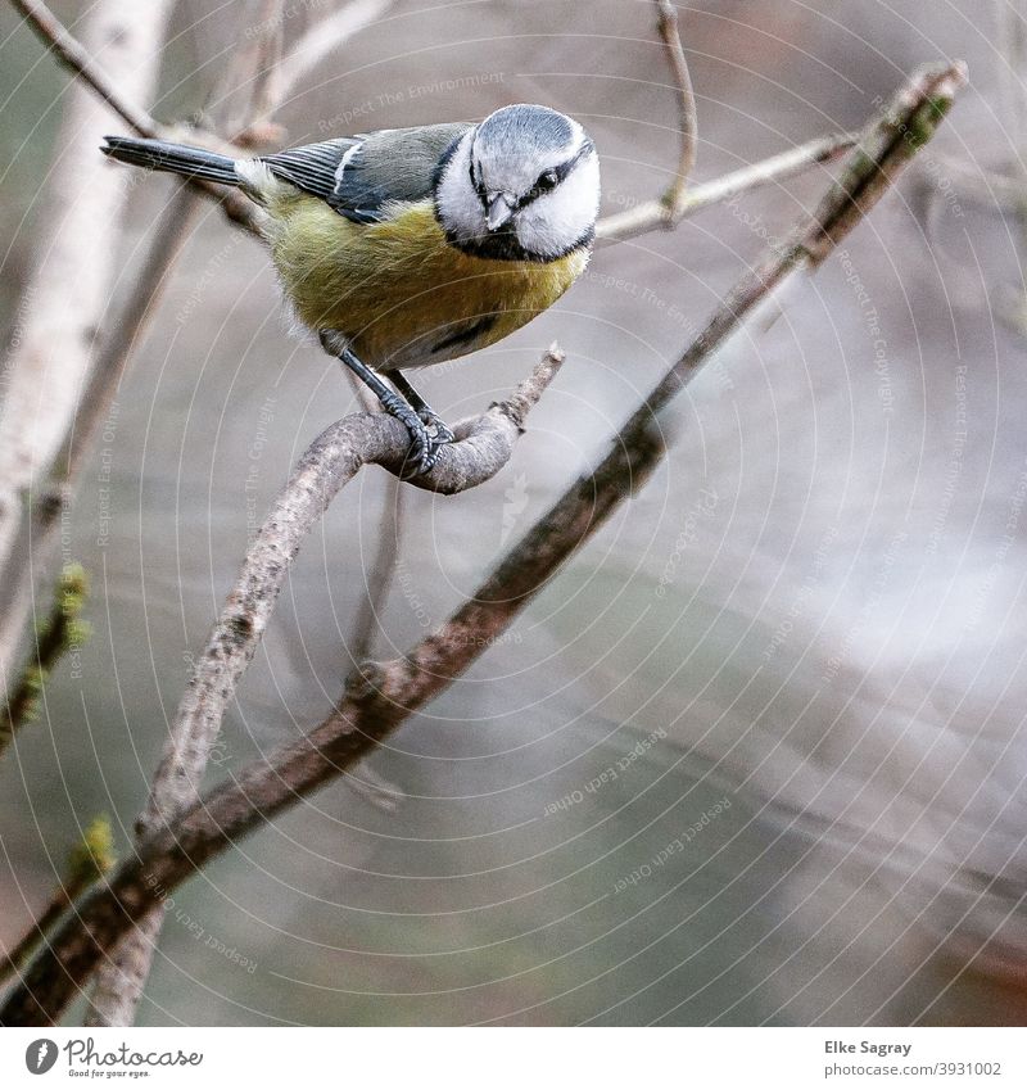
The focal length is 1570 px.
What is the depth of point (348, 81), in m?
0.306
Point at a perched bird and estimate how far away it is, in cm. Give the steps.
Location: (415, 236)
Edge pixels: (103, 148), (592, 240)
Span in the image = sqrt((592 - 103)^2 + (240 - 148)^2) = 498 px
Physical span: about 9.7 cm
Depth = focal length * physical span / span in the image = 1570 * 9.7 / 498 = 30.6 cm
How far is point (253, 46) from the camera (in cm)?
30.1
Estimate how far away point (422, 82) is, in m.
0.302
